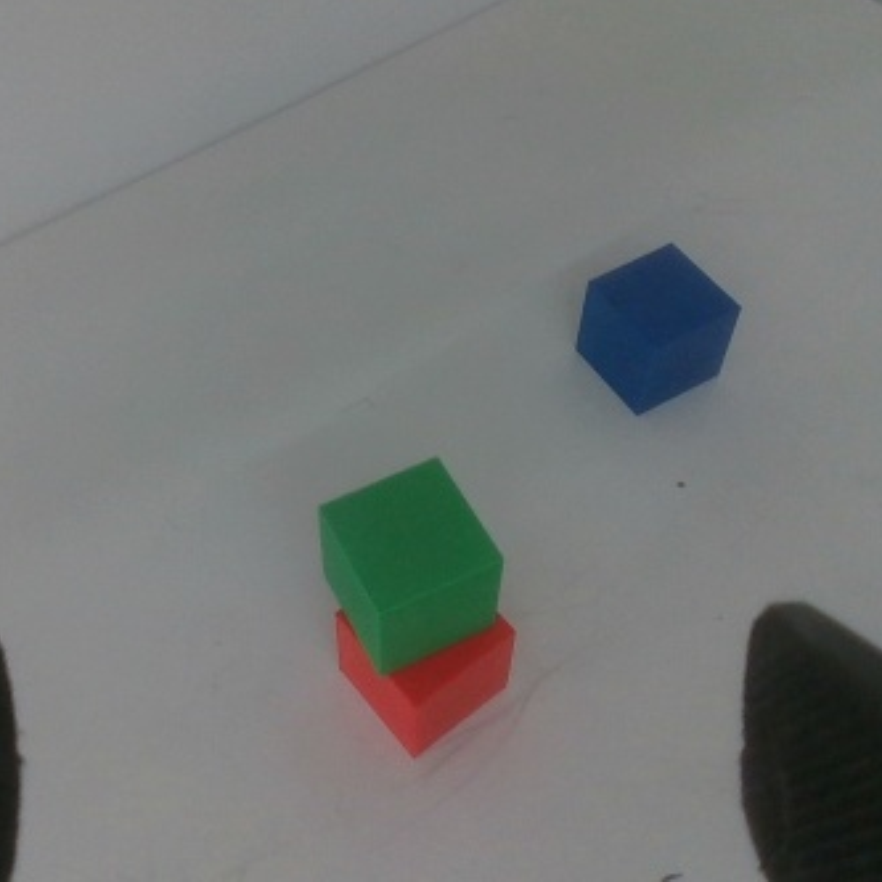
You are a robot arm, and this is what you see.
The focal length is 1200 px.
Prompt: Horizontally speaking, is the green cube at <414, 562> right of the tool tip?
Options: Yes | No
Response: Yes

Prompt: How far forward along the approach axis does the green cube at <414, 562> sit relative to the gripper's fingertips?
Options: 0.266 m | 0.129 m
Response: 0.266 m

